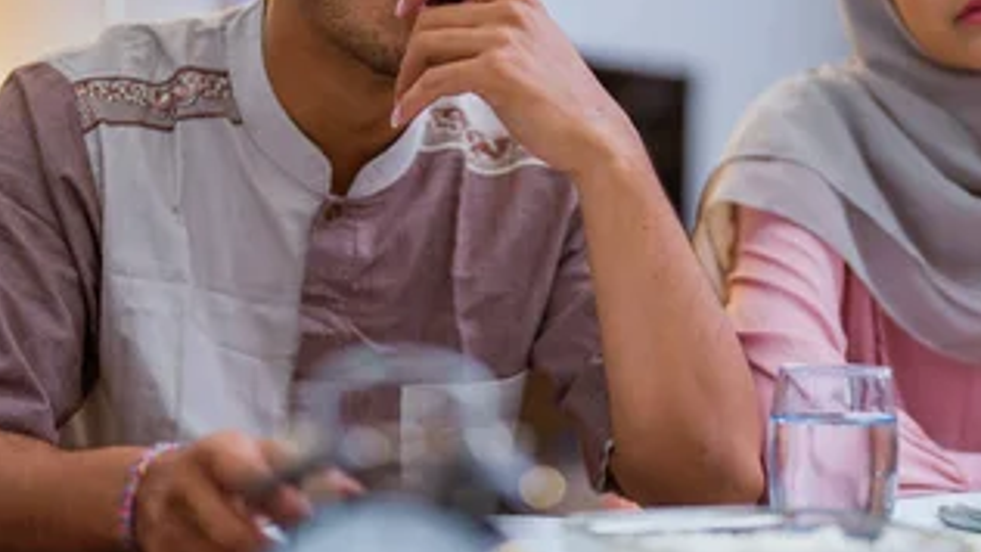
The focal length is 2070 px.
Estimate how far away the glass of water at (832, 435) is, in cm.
124.1
